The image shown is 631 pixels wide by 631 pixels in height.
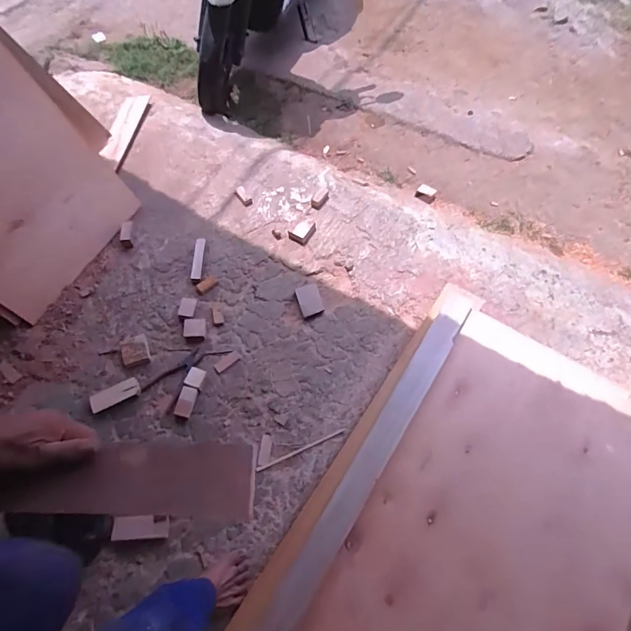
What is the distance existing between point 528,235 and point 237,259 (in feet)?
3.468

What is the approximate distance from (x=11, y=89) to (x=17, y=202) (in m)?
0.306

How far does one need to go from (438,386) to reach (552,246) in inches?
31.41

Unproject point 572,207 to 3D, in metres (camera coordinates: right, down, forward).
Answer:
(0.989, -0.417, 1.577)

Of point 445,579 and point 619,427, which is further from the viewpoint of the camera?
point 619,427

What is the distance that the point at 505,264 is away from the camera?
1339 millimetres

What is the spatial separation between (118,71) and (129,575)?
6.731ft

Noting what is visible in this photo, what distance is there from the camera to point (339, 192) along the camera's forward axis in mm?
1500

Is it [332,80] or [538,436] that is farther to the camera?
[332,80]

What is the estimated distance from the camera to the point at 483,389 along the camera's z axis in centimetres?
108.0

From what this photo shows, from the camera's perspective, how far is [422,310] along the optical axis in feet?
4.187

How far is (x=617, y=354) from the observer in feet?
3.944

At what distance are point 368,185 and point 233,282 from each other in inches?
26.11

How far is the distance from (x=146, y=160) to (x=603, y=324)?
1.667 metres

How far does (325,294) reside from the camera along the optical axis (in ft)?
4.317

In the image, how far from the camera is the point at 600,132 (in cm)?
182.1

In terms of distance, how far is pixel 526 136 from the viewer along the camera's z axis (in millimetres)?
1760

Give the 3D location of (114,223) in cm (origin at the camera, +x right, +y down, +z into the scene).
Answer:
(-65.9, -30.1, 134.4)

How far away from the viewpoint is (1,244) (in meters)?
1.139

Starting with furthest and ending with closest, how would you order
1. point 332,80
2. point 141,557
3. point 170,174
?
point 332,80 → point 170,174 → point 141,557

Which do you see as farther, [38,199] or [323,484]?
[38,199]

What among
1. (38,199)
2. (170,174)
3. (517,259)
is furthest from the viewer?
(170,174)

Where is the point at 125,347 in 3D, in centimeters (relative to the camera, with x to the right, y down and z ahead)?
(-55.4, 9.3, 119.6)
